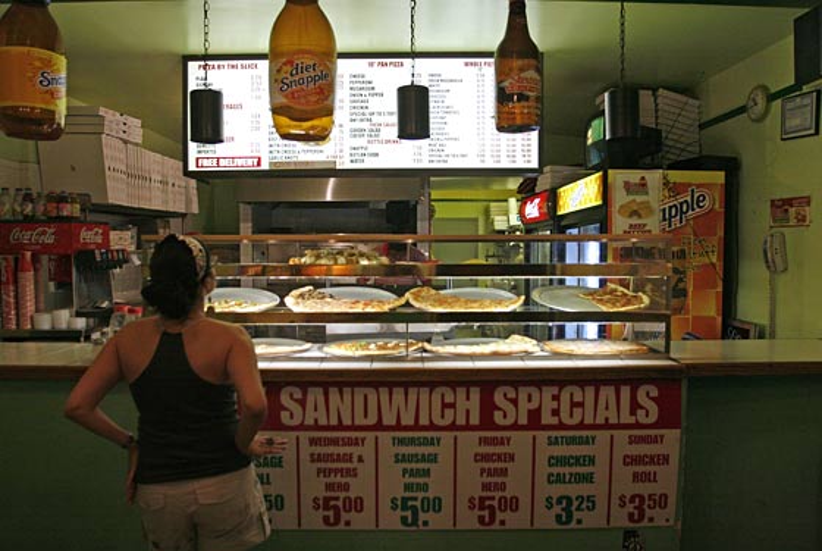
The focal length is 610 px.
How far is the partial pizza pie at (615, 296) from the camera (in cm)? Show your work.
Edge pixels: (581, 297), (648, 297)
Actual span ≈ 26.8 cm
Apparent span = 648 − 581 = 67 px
Distance = focal length × actual span ÷ apparent span = 610 × 26.8 ÷ 67 = 244.0 cm
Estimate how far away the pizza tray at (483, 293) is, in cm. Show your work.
Edge pixels: (443, 292), (513, 293)
Actual span ≈ 28.8 cm
Apparent span = √((513 − 443)² + (293 − 292)²) = 70 px
Distance = focal length × actual span ÷ apparent span = 610 × 28.8 ÷ 70 = 251.0 cm
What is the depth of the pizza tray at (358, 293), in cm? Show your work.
Edge pixels: (324, 292), (393, 293)
Actual span ≈ 28.2 cm
Apparent span = √((393 − 324)² + (293 − 292)²) = 69 px
Distance = focal length × actual span ÷ apparent span = 610 × 28.2 ÷ 69 = 249.3 cm
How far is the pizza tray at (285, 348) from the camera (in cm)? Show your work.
Edge pixels: (254, 346), (311, 346)
Actual span ≈ 24.0 cm
Apparent span = 311 − 254 = 57 px
Distance = focal length × actual span ÷ apparent span = 610 × 24.0 ÷ 57 = 256.8 cm
